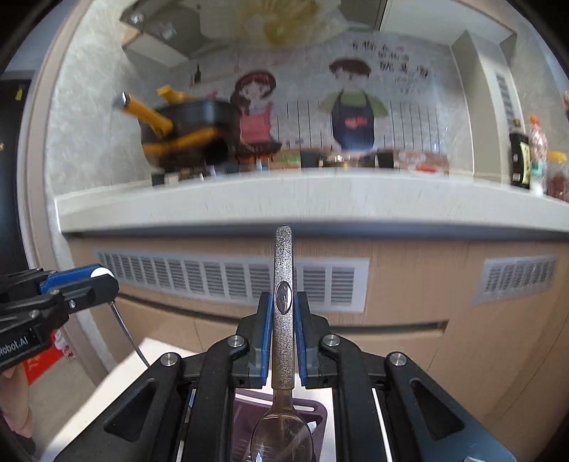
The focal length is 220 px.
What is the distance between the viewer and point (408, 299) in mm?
263

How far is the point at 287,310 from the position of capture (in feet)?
0.345

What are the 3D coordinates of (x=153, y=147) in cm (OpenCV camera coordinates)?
(-33.7, -24.3, 45.6)

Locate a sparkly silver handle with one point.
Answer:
(283, 284)

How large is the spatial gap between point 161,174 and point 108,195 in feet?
0.870

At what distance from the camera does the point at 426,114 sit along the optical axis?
1.990 ft

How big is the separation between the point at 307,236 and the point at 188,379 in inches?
8.92

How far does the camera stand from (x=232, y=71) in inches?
28.12

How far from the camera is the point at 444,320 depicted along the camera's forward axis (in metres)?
0.258

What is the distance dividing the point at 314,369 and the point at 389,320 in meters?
0.263

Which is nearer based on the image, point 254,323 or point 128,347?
point 254,323

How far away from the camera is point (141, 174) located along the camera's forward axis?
740mm

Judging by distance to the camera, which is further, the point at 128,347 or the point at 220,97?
the point at 220,97

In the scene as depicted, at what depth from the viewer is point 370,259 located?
0.857 feet

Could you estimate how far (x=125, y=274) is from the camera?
0.376m

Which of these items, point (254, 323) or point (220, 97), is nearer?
point (254, 323)

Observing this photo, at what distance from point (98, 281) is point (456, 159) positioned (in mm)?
1025

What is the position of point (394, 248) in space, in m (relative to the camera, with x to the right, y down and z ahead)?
(0.140, 0.010, 0.251)
